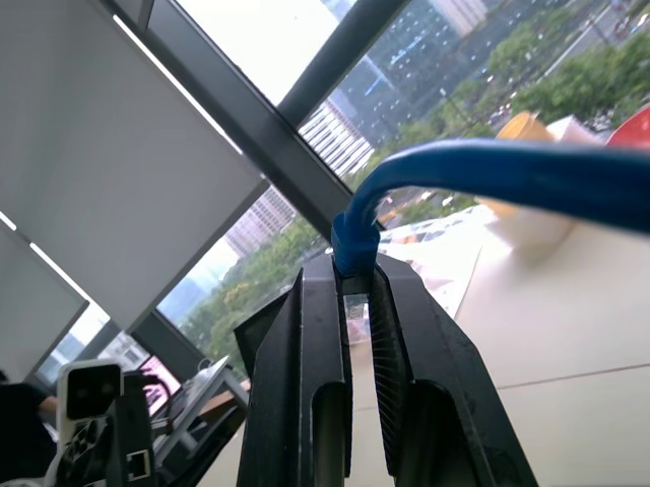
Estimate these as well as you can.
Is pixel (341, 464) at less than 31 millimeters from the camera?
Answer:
no
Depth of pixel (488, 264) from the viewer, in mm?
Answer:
about 541 millimeters
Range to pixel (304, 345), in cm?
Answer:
about 6.6 centimeters
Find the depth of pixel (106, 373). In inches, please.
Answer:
about 11.7 inches
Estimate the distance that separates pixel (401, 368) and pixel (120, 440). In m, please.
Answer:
about 0.210 meters
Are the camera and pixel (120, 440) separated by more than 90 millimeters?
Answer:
yes
